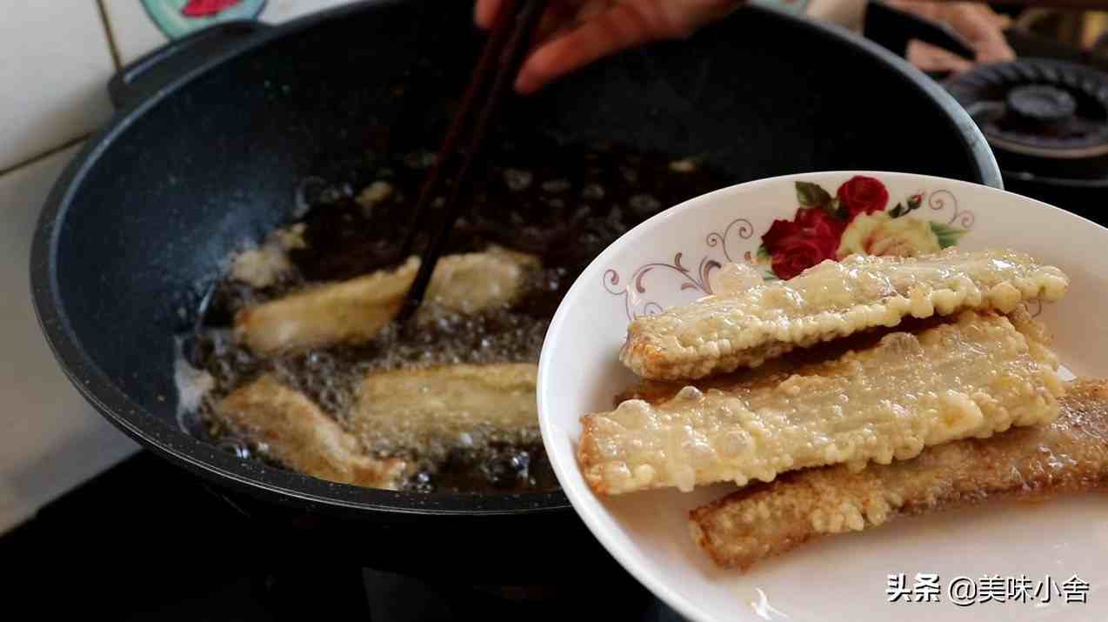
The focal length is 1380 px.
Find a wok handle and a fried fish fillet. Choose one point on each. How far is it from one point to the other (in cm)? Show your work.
Wok handle: at (176, 60), depth ≈ 55.3 cm
Fried fish fillet: at (827, 408), depth ≈ 31.7 cm
Offset in the image plane ≈ 24.7 cm
Depth offset = 55.3 - 31.7 = 23.6 cm
Straight-line distance = √(offset in the image plane² + depth offset²) = √(24.7² + 23.6²) = 34.2 cm
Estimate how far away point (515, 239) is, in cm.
59.3
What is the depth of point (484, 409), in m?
0.49
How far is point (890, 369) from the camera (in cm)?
32.3
